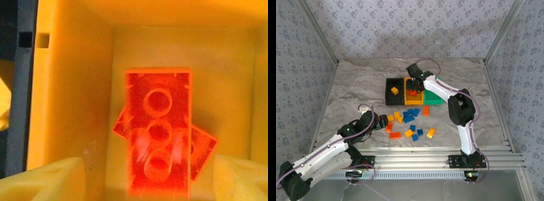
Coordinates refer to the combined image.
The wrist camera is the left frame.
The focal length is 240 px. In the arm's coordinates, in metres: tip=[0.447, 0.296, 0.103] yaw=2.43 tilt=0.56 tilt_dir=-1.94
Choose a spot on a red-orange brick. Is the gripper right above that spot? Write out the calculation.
Red-orange brick: at (158, 125)
Spot straight below the gripper: (162, 149)
Error right in the image ≈ -0.002 m
Error up in the image ≈ 0.011 m
Image right, in the arm's axes = (cos(yaw), sin(yaw)) = (cos(2.43), sin(2.43)) = (-0.757, 0.653)
Image up, in the arm's axes = (-sin(yaw), cos(yaw)) = (-0.653, -0.757)
Move = error right × image right + error up × image up = -0.002 × (-0.757, 0.653) + 0.011 × (-0.653, -0.757) = (-0.006, -0.010) m
Target = tip + move = (0.447, 0.296) + (-0.006, -0.010) = (0.441, 0.286) m
Length of the move = √((-0.006)² + (-0.010)²) = 0.012 m
Lined up (within 0.02 m)? 0.012 < 0.02, so yes
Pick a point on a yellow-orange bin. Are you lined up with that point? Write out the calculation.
Yellow-orange bin: at (78, 50)
Spot straight below the gripper: (162, 149)
Error right in the image ≈ -0.040 m
Error up in the image ≈ 0.051 m
Image right, in the arm's axes = (cos(yaw), sin(yaw)) = (cos(2.43), sin(2.43)) = (-0.757, 0.653)
Image up, in the arm's axes = (-sin(yaw), cos(yaw)) = (-0.653, -0.757)
Move = error right × image right + error up × image up = -0.040 × (-0.757, 0.653) + 0.051 × (-0.653, -0.757) = (-0.003, -0.065) m
Target = tip + move = (0.447, 0.296) + (-0.003, -0.065) = (0.444, 0.231) m
Length of the move = √((-0.003)² + (-0.065)²) = 0.065 m
Lined up (within 0.02 m)? 0.065 ≥ 0.02, so no
